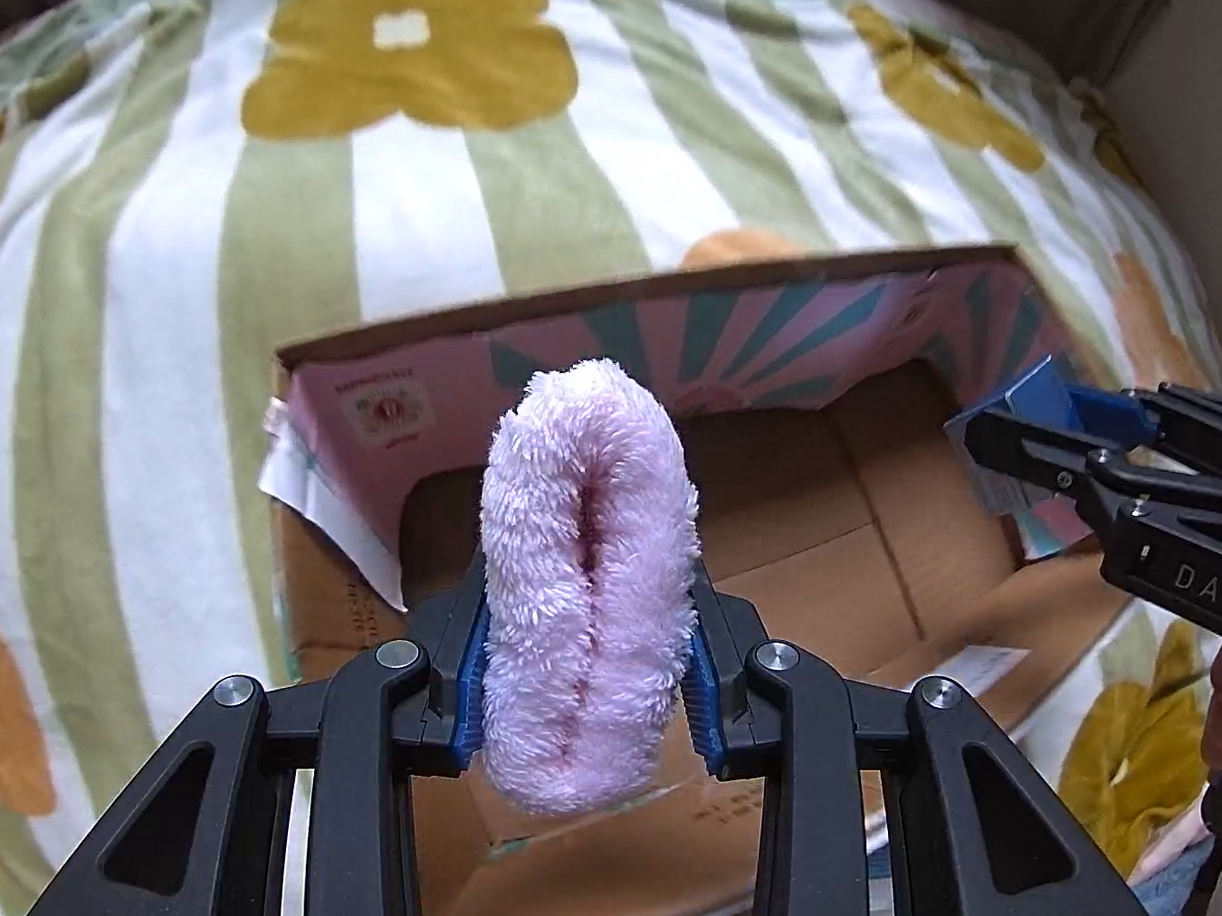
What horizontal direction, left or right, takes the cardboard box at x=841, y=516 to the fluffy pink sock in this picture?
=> left
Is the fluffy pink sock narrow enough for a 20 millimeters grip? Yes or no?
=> no
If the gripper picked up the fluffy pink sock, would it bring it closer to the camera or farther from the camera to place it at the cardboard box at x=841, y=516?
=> farther
